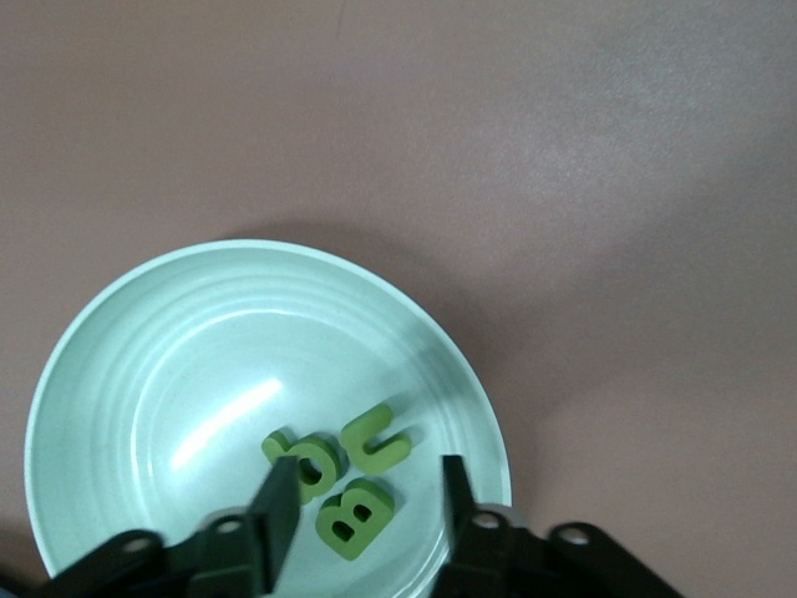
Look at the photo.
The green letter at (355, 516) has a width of 24 millimetres.
